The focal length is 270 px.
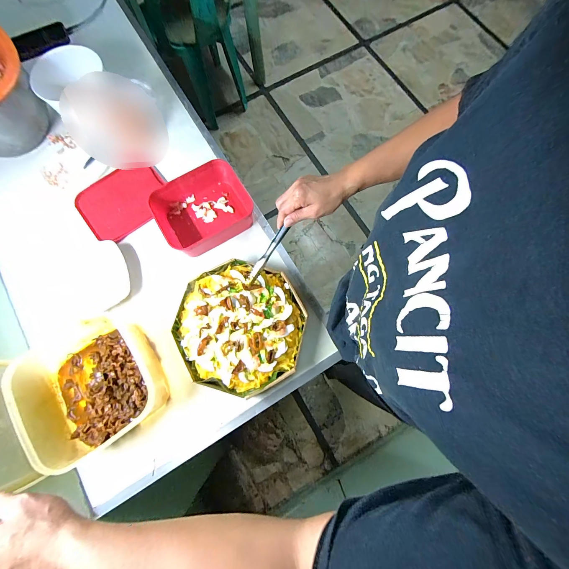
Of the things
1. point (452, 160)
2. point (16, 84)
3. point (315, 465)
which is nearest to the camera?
point (452, 160)

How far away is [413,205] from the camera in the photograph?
0.756ft

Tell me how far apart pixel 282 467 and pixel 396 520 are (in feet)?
3.822

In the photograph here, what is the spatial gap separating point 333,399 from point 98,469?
93.2 centimetres

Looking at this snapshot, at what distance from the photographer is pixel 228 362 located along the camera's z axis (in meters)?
0.502

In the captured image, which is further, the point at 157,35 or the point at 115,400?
the point at 157,35

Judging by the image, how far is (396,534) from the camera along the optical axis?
16.9cm

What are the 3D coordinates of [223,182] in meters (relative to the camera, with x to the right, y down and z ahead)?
(-0.146, -0.245, 0.637)

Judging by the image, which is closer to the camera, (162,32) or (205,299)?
(205,299)

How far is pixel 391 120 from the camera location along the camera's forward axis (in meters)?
1.493

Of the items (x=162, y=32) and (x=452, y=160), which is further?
(x=162, y=32)

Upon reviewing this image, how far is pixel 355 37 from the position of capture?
161.6 centimetres

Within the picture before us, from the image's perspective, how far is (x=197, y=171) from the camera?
593mm

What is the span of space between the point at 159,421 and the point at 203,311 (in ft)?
0.748

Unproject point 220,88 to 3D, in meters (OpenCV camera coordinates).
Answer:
(-0.349, -1.063, 1.448)

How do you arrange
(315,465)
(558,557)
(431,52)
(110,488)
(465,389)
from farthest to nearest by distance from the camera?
(431,52), (315,465), (110,488), (465,389), (558,557)

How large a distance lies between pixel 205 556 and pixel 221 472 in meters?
1.108

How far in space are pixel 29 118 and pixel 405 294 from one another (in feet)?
3.077

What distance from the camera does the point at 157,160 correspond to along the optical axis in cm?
74.1

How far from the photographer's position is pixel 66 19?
86.2 cm

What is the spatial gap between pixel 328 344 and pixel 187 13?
1471 millimetres

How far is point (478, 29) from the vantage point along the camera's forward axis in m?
1.516

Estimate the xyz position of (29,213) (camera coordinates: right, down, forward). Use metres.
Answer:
(-0.604, -0.168, 0.632)
